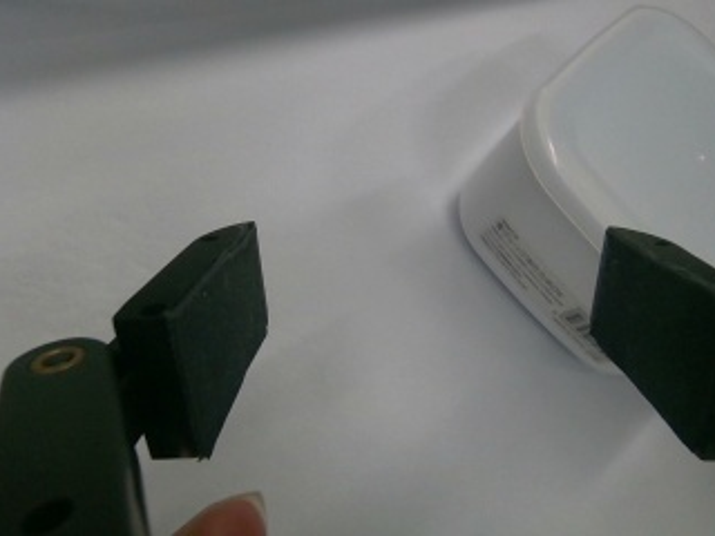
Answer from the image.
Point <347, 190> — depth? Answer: ~19 centimeters.
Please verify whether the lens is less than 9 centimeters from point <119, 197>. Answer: No.
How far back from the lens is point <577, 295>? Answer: ~17 centimeters.
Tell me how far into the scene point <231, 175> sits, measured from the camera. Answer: ~18 centimeters.
